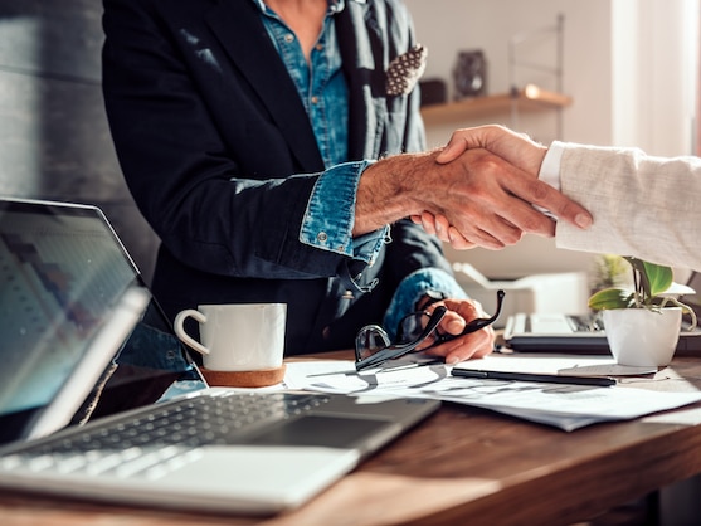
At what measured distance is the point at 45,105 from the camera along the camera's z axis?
252cm

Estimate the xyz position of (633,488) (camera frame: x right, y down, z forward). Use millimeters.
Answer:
(203, 162, 558)

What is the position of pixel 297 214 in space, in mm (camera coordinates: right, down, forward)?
(-68, -63, 1006)

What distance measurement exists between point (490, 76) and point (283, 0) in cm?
204

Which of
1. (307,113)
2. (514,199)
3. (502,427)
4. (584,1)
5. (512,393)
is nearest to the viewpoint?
(502,427)

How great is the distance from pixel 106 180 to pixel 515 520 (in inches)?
95.6

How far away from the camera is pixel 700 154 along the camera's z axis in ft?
9.80

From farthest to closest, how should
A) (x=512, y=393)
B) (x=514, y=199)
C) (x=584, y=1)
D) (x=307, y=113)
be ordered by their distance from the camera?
(x=584, y=1) → (x=307, y=113) → (x=514, y=199) → (x=512, y=393)

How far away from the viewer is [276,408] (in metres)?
0.64

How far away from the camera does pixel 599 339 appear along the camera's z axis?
1.16 meters

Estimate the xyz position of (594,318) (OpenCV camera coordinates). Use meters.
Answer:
(0.42, 0.10, 1.35)

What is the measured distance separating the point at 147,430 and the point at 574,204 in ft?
1.82

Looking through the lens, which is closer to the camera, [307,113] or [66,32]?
[307,113]

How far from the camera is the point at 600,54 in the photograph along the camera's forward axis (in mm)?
3031

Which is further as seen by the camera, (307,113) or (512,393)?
(307,113)

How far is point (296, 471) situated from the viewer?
45 centimetres

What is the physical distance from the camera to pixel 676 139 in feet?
9.85

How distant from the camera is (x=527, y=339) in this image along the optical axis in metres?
1.19

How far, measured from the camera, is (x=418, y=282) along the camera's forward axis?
128 centimetres

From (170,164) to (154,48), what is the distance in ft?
0.70

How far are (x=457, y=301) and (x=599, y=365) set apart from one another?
0.27 metres

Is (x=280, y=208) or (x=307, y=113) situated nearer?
(x=280, y=208)

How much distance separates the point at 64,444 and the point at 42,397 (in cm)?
10
